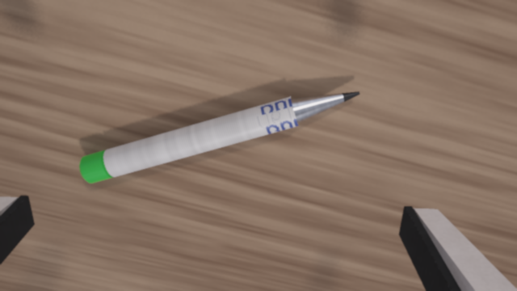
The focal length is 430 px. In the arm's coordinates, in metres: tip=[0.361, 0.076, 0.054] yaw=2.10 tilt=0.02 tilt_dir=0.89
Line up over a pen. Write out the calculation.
Pen: at (206, 136)
Where the gripper would land: (228, 144)
Offset right in the image ≈ -0.007 m
Offset up in the image ≈ 0.004 m
Image right, in the arm's axes = (cos(yaw), sin(yaw)) = (cos(2.10), sin(2.10)) = (-0.505, 0.863)
Image up, in the arm's axes = (-sin(yaw), cos(yaw)) = (-0.863, -0.505)
Move = offset right × image right + offset up × image up = -0.007 × (-0.505, 0.863) + 0.004 × (-0.863, -0.505) = (0.000, -0.008) m
Goal = tip + move = (0.361, 0.076) + (0.000, -0.008) = (0.361, 0.068) m
Length of the move = √(0.000² + (-0.008)²) = 0.008 m
Lined up before moving (within 0.02 m)? 0.008 < 0.02, so yes
